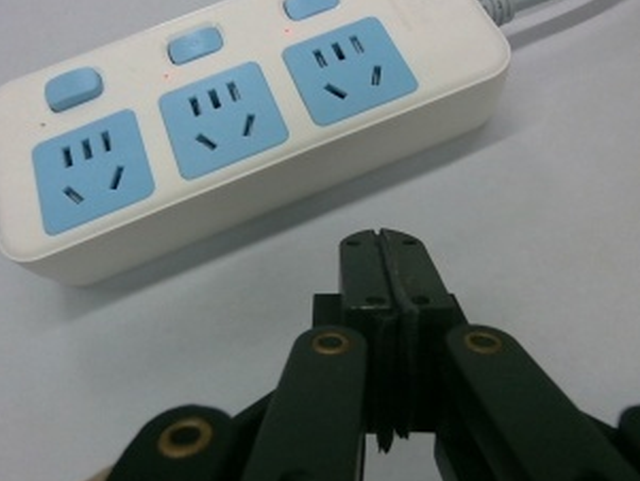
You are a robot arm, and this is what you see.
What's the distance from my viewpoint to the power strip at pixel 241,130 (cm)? 14.0cm
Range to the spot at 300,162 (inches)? 5.5in
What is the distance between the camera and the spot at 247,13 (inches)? 6.2in
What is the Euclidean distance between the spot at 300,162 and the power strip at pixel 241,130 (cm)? 2.0cm
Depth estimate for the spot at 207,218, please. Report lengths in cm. 14.7cm
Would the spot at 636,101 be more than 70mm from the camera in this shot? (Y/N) Y
